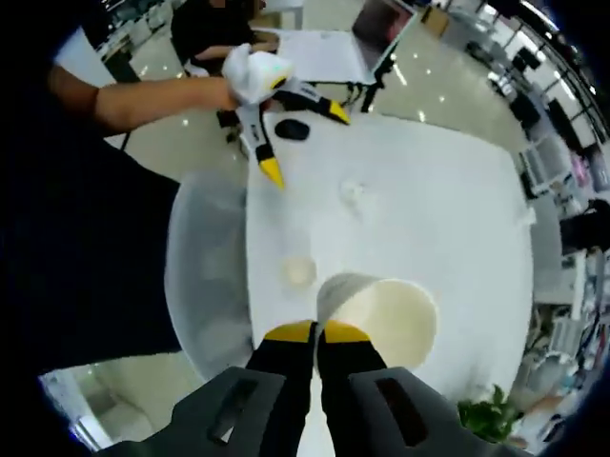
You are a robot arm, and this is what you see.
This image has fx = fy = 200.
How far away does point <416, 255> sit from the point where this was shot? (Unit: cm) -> 48.7cm
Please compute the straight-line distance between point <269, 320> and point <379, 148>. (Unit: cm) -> 55.0cm
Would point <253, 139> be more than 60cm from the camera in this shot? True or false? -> false
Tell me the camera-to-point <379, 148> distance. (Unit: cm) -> 53.3cm
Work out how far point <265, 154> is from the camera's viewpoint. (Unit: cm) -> 25.7cm
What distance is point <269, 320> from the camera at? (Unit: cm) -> 43.7cm
